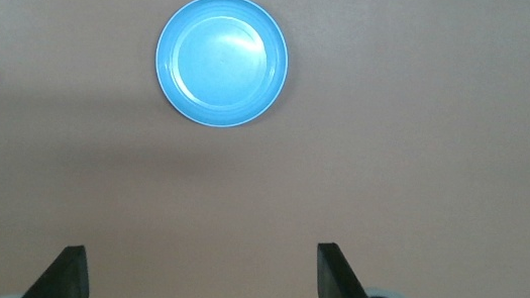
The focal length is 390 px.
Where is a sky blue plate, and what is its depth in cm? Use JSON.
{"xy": [221, 55], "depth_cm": 60.3}
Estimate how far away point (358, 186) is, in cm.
62.9
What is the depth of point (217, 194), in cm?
63.8
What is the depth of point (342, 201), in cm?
63.3
